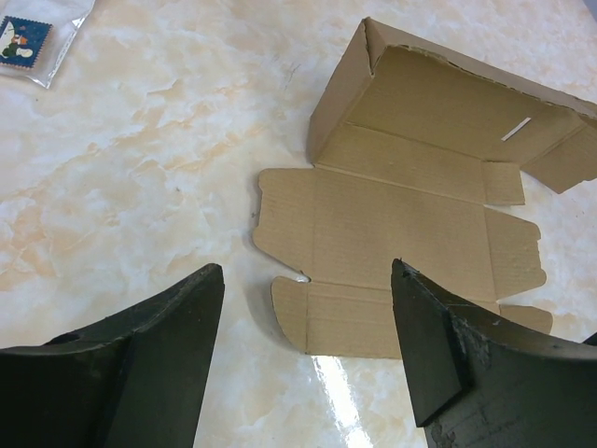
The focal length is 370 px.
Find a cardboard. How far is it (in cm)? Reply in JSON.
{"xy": [423, 133], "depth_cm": 32.0}
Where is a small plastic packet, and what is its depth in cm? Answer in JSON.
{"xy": [38, 28], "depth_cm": 24.1}
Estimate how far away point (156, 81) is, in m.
0.266
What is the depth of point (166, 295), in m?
0.107
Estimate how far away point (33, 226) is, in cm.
21.1
